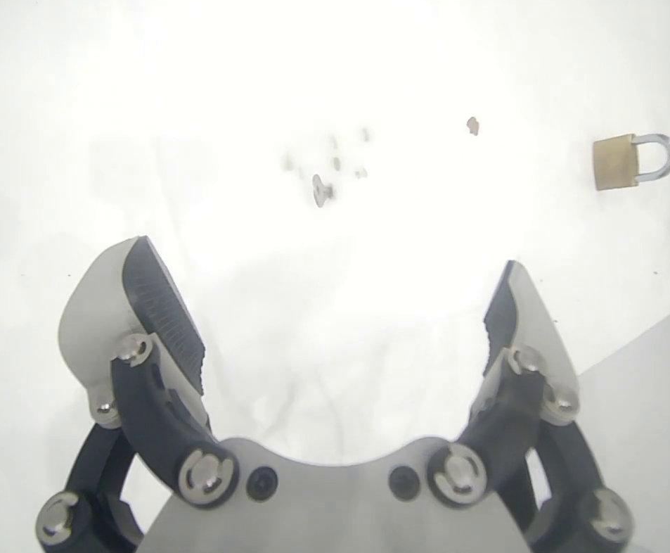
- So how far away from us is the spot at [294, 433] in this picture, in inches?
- around 9.2 inches
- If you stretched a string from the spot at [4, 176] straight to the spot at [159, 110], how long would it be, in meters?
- around 0.086 meters
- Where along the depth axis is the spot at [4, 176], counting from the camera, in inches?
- around 6.5 inches
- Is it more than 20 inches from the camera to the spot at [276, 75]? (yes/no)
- no
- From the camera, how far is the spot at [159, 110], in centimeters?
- around 18.1 centimeters
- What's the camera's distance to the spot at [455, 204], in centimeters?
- around 24.6 centimeters
